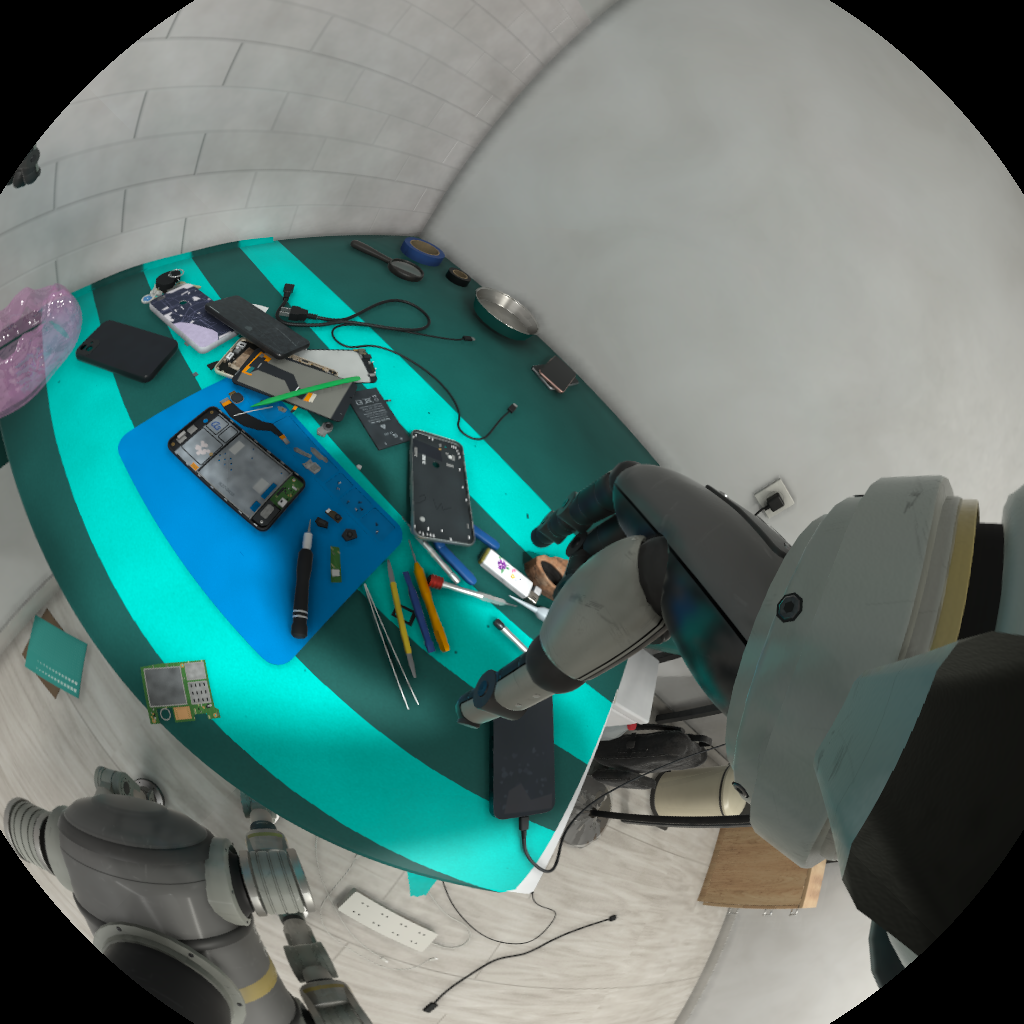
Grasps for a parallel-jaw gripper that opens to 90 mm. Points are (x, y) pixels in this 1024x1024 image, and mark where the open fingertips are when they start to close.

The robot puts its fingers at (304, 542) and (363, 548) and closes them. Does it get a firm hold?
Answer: No

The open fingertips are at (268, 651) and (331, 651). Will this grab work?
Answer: No

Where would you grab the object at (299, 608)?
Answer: [[283, 580], [319, 586]]

